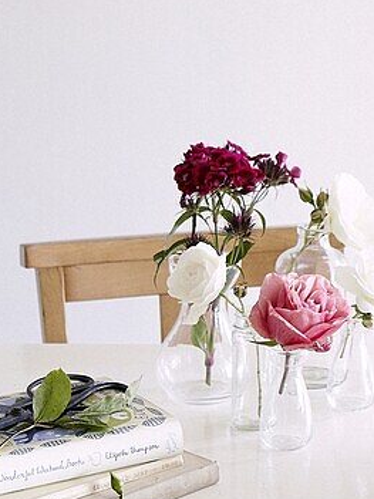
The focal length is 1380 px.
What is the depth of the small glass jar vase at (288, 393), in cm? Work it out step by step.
Opposite edges: (281, 348), (281, 452)
Actual size ≈ 10.4 cm
Apparent size = 452 − 348 = 104 px
Distance from the camera = focal length × actual size / apparent size = 1380 × 10.4 / 104 = 138.0 cm
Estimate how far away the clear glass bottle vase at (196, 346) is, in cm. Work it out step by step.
Opposite edges: (219, 299), (219, 404)
Actual size ≈ 11.4 cm
Apparent size = 404 − 299 = 105 px
Distance from the camera = focal length × actual size / apparent size = 1380 × 11.4 / 105 = 149.8 cm
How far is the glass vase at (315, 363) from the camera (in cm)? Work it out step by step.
Opposite edges: (313, 238), (312, 391)
Actual size ≈ 16.3 cm
Apparent size = √((313 − 312)² + (391 − 238)²) = 153 px
Distance from the camera = focal length × actual size / apparent size = 1380 × 16.3 / 153 = 147.0 cm
